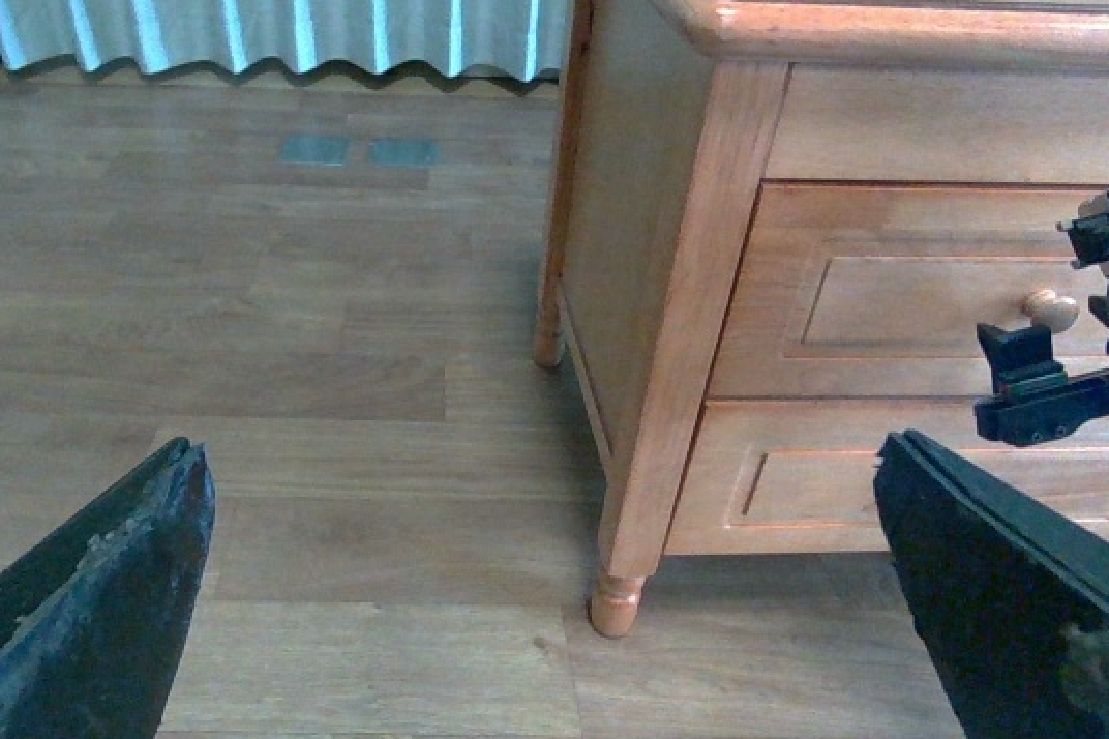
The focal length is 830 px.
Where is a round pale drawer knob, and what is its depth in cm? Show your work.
Position in the image: (1047, 309)
Opposite edges: (1025, 298), (1074, 320)
Span in pixels = sqrt((1074 - 1025)^2 + (320 - 298)^2) = 54 px
Actual span: about 3.0 cm
Distance from the camera = focal length * actual span / span in pixels = 830 * 3.0 / 54 = 46.1 cm
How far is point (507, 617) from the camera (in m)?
0.693
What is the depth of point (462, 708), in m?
0.623
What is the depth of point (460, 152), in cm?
152.6
